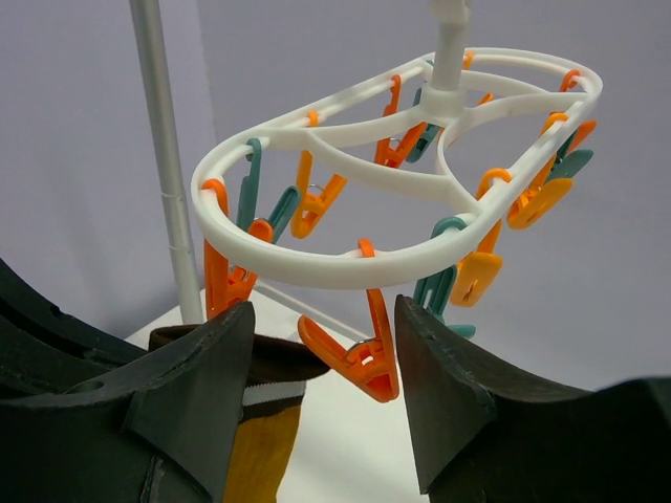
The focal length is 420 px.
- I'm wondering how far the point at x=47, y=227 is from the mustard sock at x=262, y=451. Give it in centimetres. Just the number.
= 47.6
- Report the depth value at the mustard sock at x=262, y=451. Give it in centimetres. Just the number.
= 19.9
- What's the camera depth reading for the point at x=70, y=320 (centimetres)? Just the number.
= 14.5
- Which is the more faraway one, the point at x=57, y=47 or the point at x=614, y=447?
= point at x=57, y=47
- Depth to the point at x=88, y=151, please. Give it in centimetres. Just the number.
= 52.8
